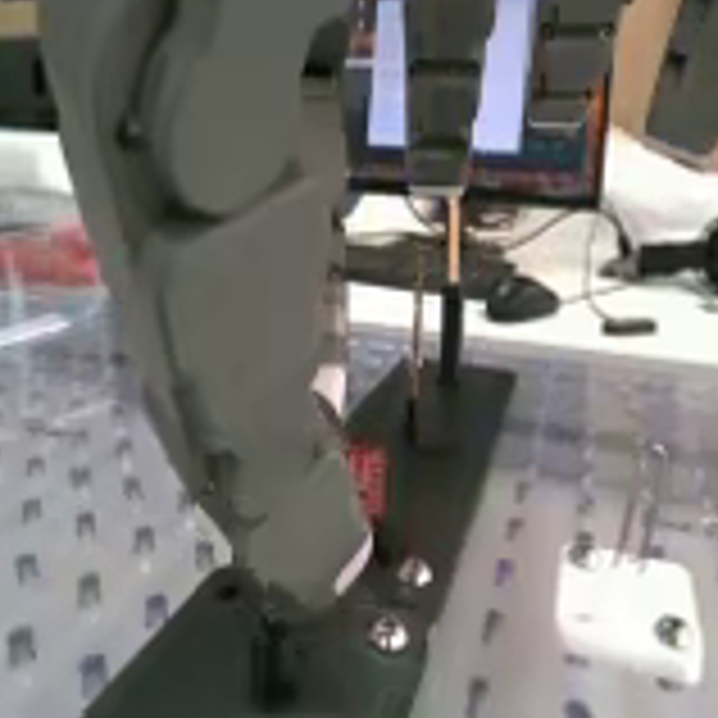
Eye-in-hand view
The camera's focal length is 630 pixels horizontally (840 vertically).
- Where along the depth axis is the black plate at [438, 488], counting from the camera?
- Somewhere near 232 mm.
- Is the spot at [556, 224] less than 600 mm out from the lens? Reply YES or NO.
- NO
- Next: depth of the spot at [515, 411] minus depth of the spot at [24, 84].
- Roughly -920 mm.
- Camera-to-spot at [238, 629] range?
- Maybe 168 mm.
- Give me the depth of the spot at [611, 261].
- Maybe 1018 mm.
